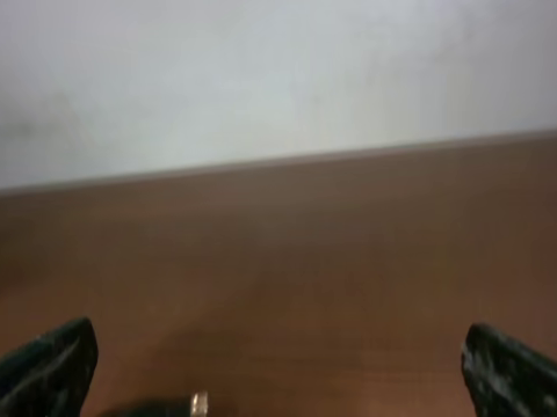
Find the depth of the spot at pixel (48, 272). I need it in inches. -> 21
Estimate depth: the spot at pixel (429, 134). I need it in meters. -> 0.61
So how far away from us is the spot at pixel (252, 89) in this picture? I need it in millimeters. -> 618
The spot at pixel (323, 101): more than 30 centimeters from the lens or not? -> yes
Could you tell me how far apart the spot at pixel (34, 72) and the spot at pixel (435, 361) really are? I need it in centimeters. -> 76
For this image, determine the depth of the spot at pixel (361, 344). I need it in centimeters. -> 34
